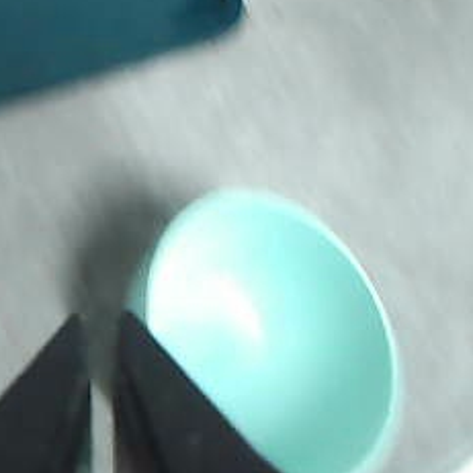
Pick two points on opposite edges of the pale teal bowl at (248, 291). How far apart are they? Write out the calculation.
Actual size ≈ 12.2 cm
Opposite edges: (181, 216), (389, 447)
Size in pixels = √((389 - 181)² + (447 - 216)²) = 311 px
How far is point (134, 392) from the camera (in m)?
0.098
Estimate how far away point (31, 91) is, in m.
0.418
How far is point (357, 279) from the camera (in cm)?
40.0
